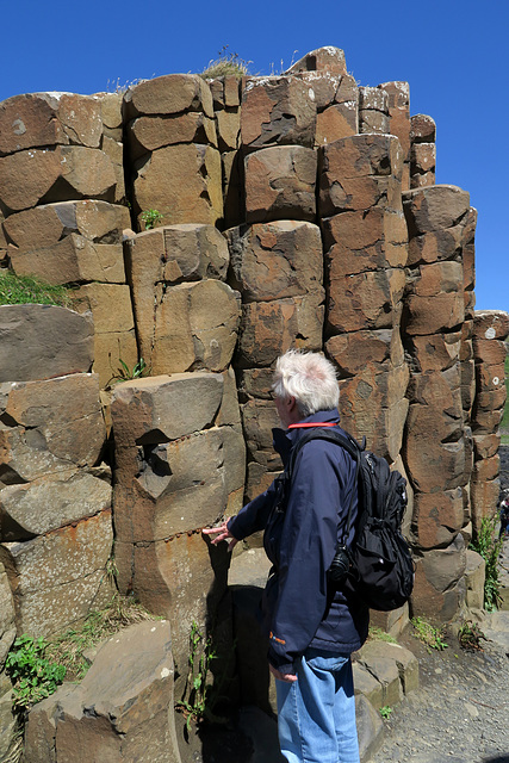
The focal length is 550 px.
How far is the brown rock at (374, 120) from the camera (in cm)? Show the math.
Edge pixels: (358, 122), (389, 122)
Real size ≈ 36.0 cm
Size in pixels = 389 - 358 = 31 px
Depth = focal length × real size / size in pixels = 550 × 36.0 / 31 = 638.7 cm
